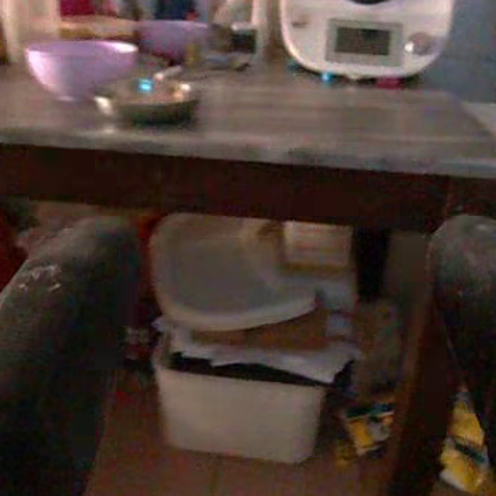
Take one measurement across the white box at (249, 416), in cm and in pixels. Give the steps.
Actual size ≈ 29.9 cm
Endpoints: (158, 387), (315, 438)
Size in the image = √((315 − 158)² + (438 − 387)²) = 165 px
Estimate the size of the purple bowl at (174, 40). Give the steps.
Actual size ≈ 11.6 cm
Endpoints: (140, 38), (204, 42)
Size in the image = √((204 − 140)² + (42 − 38)²) = 64 px
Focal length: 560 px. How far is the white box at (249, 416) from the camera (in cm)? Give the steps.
Depth = focal length × actual size / size in the image = 560 × 29.9 / 165 = 101.5 cm
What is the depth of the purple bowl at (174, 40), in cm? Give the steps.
Depth = focal length × actual size / size in the image = 560 × 11.6 / 64 = 101.5 cm
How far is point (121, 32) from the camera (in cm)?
94.2
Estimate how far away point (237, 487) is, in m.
0.99
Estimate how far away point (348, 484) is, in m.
1.00
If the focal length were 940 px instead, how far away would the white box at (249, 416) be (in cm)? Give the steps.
Depth = focal length × actual size / size in the image = 940 × 29.9 / 165 = 170.3 cm
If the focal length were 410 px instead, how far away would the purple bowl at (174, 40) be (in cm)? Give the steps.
Depth = focal length × actual size / size in the image = 410 × 11.6 / 64 = 74.3 cm
